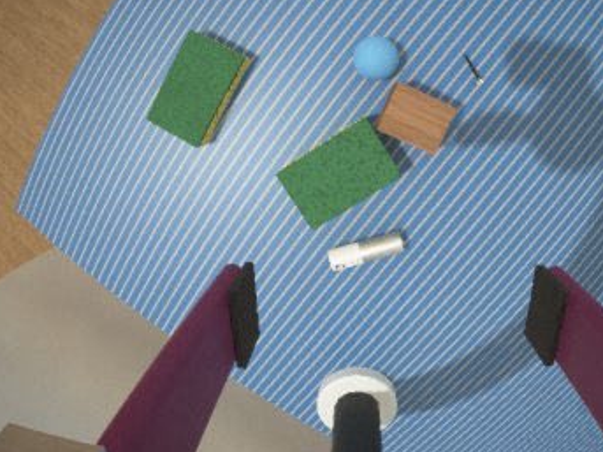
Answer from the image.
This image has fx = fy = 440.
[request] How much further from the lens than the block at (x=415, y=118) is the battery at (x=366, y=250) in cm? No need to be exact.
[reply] About 7 cm.
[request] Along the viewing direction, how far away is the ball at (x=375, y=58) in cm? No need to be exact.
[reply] It's 34 cm away.
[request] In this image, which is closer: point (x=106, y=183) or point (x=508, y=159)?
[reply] Pretty sure it's point (x=508, y=159).
